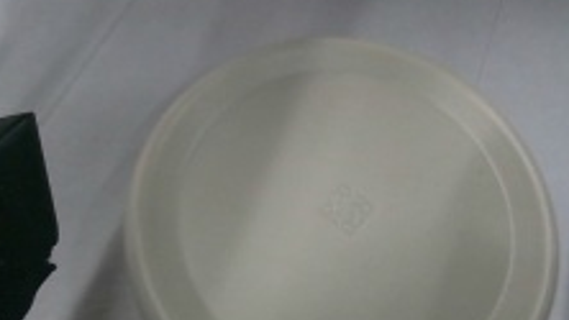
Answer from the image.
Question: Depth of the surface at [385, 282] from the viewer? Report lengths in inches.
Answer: 3.9

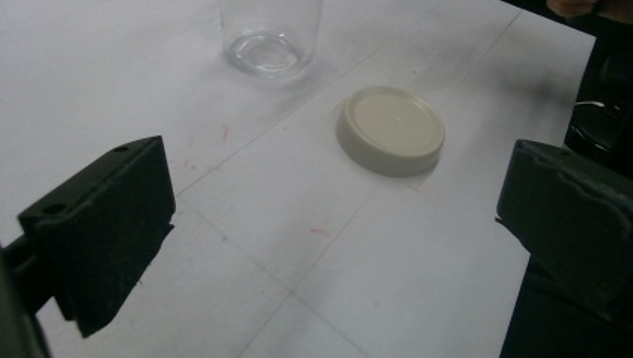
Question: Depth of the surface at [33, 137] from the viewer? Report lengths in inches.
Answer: 8.3

